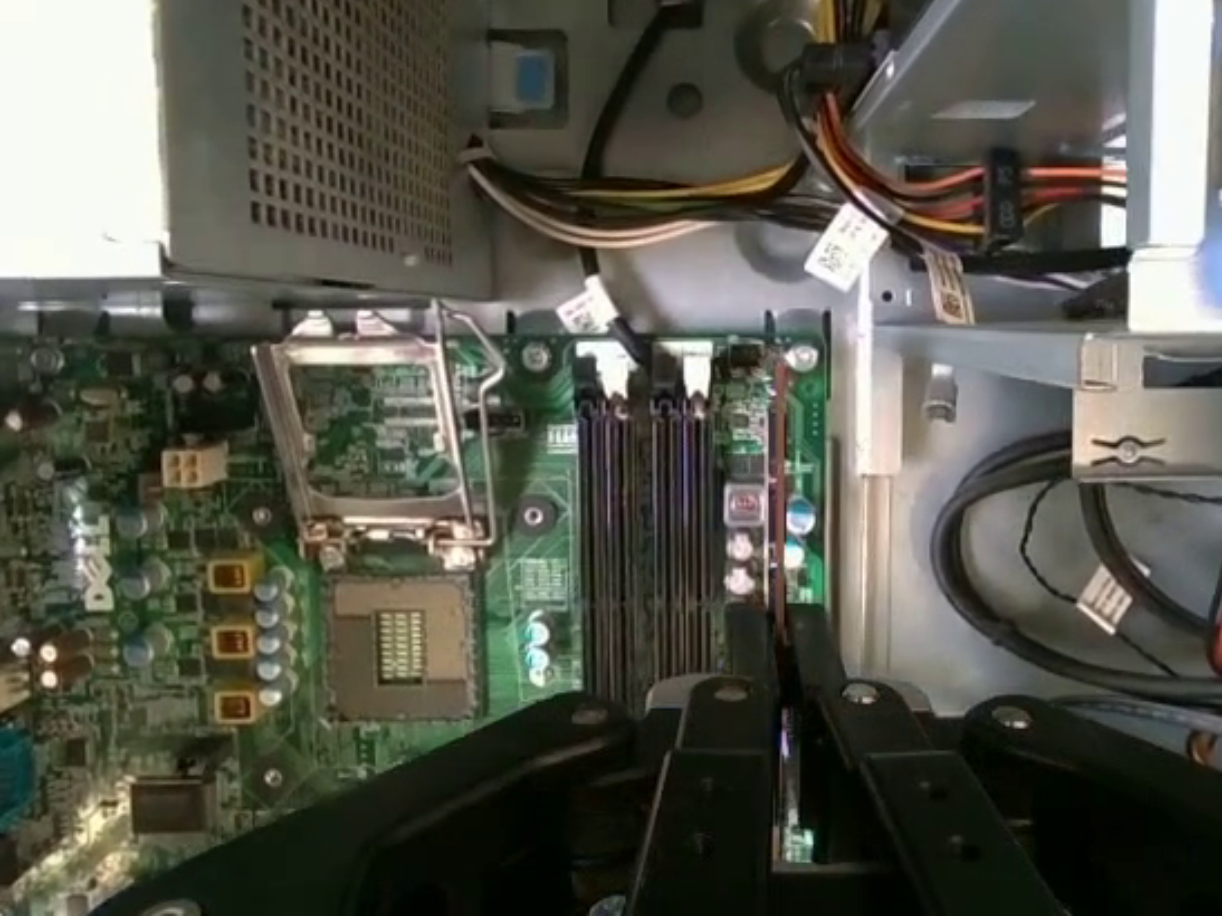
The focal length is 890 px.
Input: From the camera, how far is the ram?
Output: approximately 0.238 meters
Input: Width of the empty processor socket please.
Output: approximately 0.039 meters
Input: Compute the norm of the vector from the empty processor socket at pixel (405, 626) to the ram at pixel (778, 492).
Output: approximately 0.110 meters
